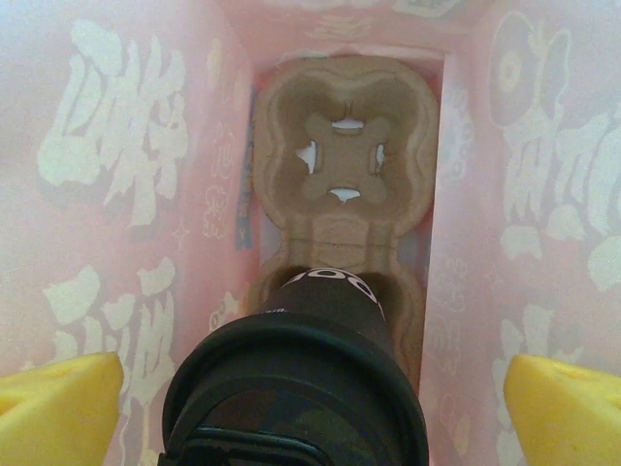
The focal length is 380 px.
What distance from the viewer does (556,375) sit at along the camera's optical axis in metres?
0.078

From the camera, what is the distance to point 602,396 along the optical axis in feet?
0.227

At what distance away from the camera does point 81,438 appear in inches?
3.05

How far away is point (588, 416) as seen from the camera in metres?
0.067

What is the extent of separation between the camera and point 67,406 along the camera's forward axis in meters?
0.073

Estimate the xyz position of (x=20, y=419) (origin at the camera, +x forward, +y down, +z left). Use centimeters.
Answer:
(6.3, 3.2, 4.9)

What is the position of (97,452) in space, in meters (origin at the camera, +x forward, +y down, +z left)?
(0.084, 0.050, 0.048)

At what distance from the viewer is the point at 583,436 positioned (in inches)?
2.69

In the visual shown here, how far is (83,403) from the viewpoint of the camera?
78 millimetres

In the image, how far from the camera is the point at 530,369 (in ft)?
0.274

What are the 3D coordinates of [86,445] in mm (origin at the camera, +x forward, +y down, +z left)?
(80, 46, 48)

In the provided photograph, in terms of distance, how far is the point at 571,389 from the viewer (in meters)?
0.072
